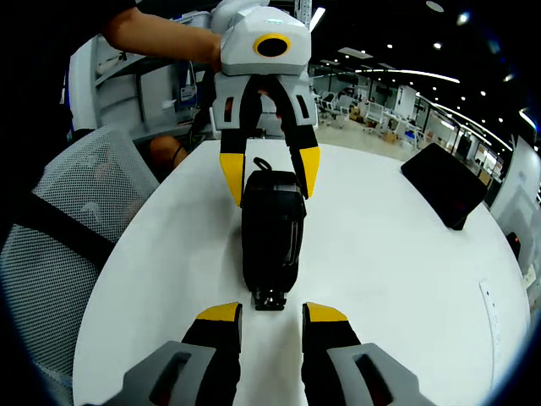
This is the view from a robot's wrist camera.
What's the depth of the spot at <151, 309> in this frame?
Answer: approx. 12.2 cm
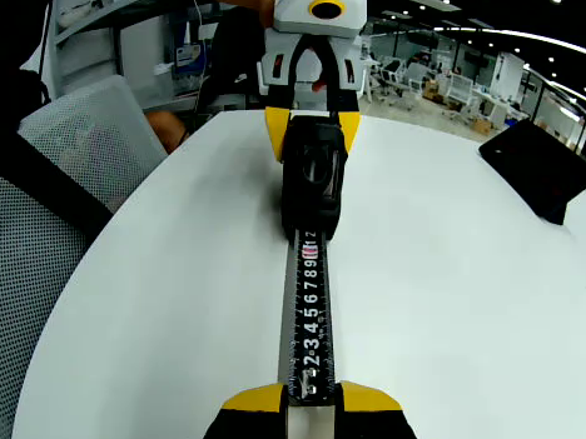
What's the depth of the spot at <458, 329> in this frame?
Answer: approx. 14.6 cm
